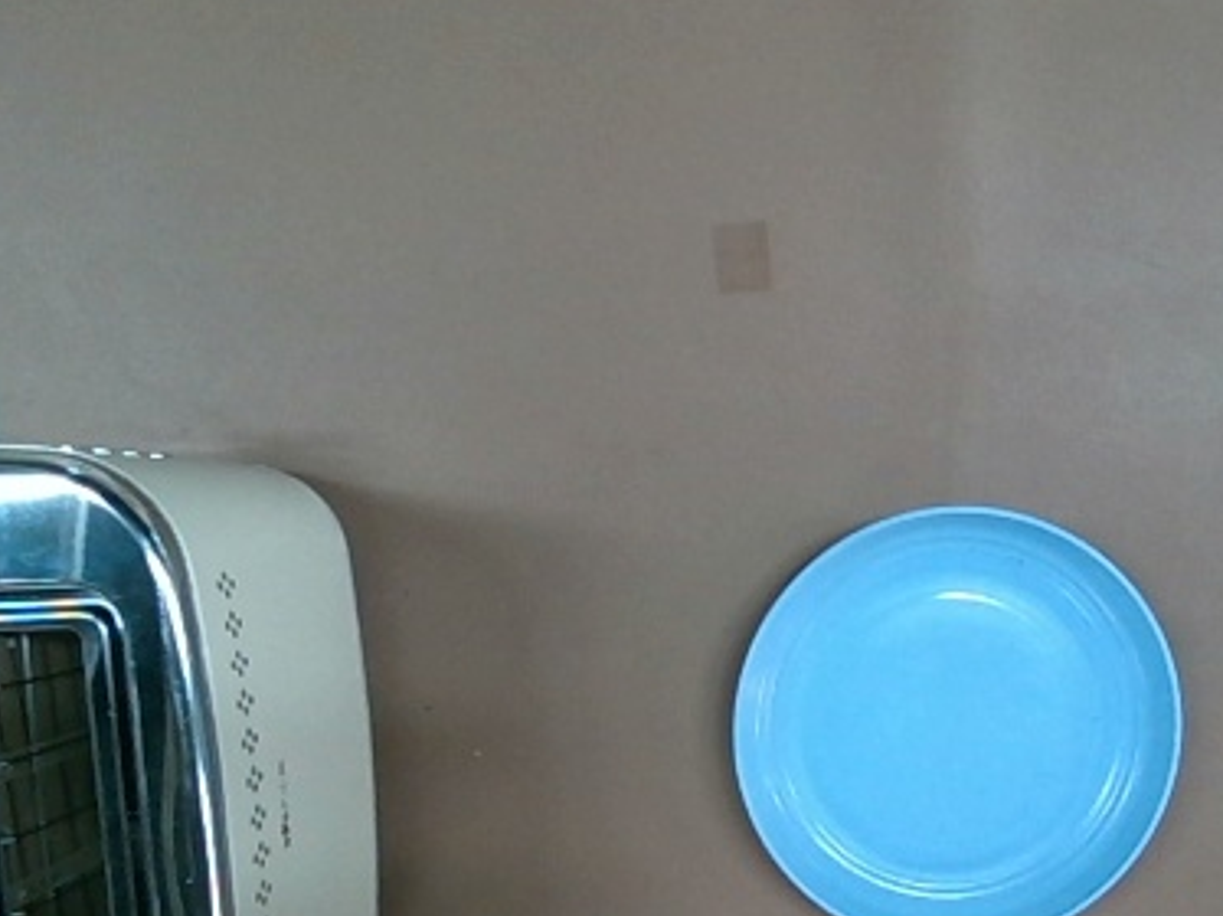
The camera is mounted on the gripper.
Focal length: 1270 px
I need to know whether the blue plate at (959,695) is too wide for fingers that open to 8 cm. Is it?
yes
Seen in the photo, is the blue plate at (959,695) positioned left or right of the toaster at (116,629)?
right
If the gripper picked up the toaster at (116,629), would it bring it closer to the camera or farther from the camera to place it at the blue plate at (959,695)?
farther
